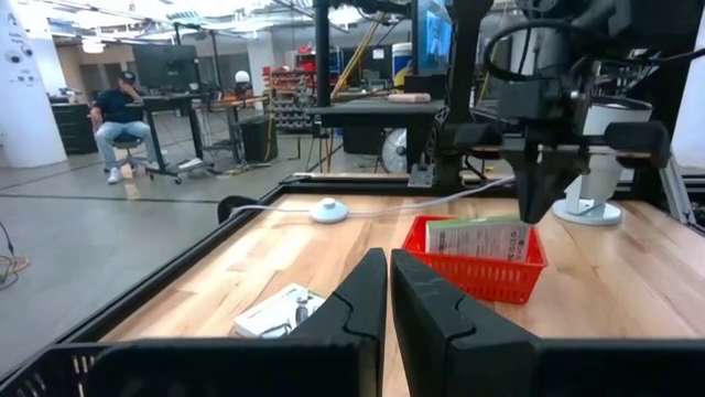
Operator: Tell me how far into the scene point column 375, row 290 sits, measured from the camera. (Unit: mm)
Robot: 76mm.
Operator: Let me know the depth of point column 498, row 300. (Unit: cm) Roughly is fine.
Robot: 42cm.
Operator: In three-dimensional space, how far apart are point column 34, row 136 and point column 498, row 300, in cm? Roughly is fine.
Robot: 455cm.
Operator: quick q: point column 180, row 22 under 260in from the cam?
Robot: Yep.
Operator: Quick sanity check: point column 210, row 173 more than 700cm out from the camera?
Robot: Nope.
